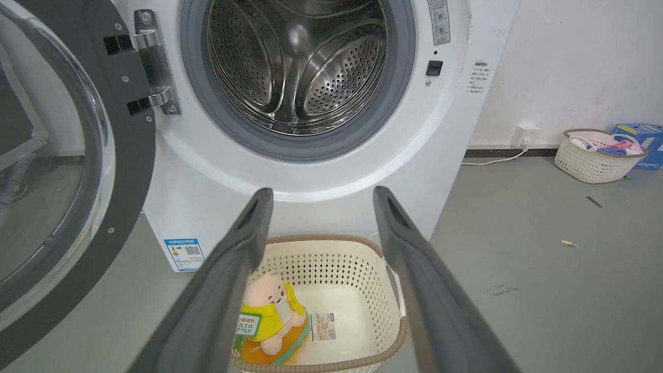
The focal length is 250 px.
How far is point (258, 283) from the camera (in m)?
0.435
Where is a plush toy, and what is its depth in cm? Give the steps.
Pixel: (270, 301)
Endpoints: (253, 282), (292, 354)
Apparent span = sqrt((292 - 253)^2 + (354 - 282)^2) = 82 px
Actual span: about 14.2 cm
Distance = focal length * actual span / apparent span = 250 * 14.2 / 82 = 43.3 cm
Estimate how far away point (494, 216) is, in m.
0.818
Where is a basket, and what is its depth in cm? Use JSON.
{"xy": [332, 266], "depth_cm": 56.5}
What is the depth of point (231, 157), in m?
0.442
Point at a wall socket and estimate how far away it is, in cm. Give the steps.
Pixel: (525, 131)
Endpoints: (518, 147), (530, 124)
Apparent span = sqrt((530 - 518)^2 + (147 - 124)^2) = 26 px
Actual span: about 10.7 cm
Distance = focal length * actual span / apparent span = 250 * 10.7 / 26 = 102.9 cm
